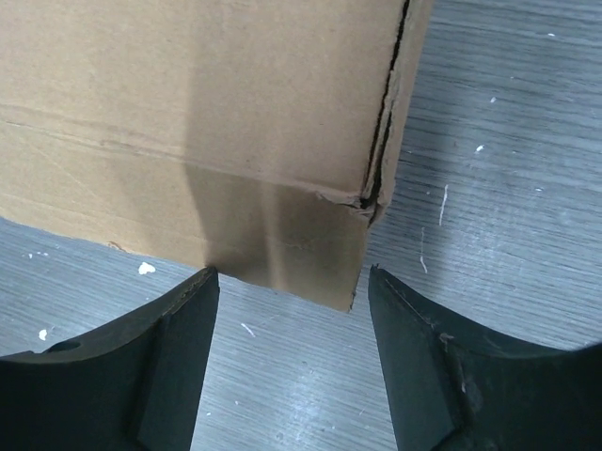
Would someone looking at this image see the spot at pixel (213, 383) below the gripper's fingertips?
Yes.
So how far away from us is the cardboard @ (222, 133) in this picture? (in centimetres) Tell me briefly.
It's roughly 9.7 cm from the lens.
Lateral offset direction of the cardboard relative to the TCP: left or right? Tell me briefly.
Hmm, left.
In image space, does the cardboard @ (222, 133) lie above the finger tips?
Yes.
